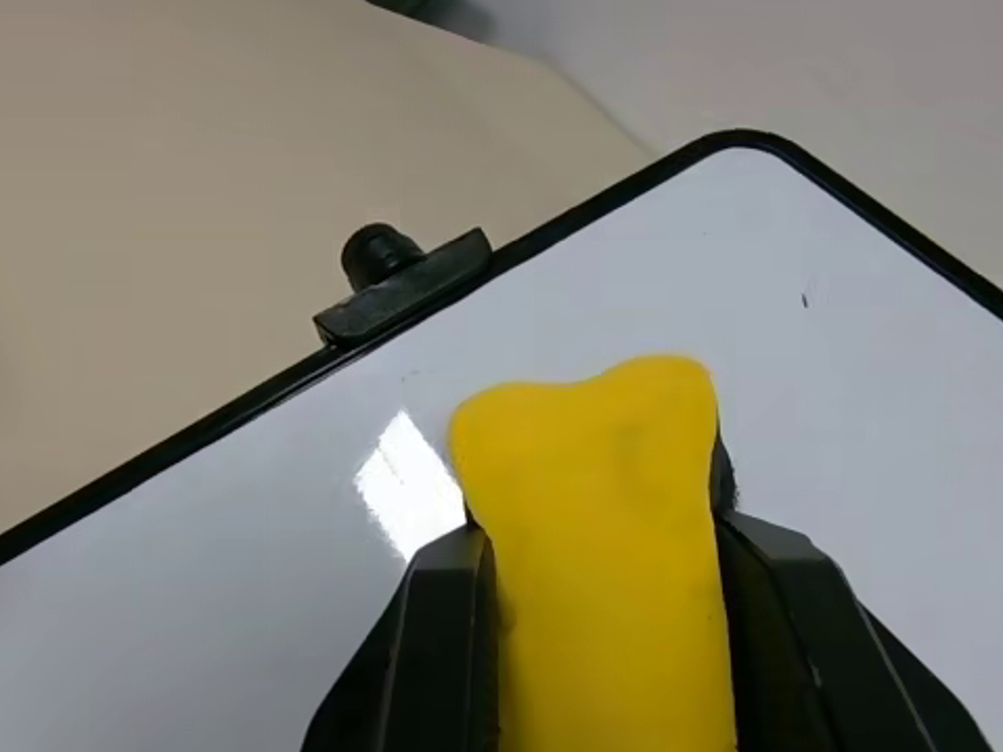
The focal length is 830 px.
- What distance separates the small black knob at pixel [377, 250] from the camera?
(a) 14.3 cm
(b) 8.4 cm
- (a) 14.3 cm
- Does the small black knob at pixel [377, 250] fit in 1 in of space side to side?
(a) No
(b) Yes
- (b) Yes
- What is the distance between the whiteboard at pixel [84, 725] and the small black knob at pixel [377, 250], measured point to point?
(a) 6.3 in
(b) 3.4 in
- (b) 3.4 in
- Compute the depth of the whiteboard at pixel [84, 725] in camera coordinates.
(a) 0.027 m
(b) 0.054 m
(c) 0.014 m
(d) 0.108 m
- (d) 0.108 m
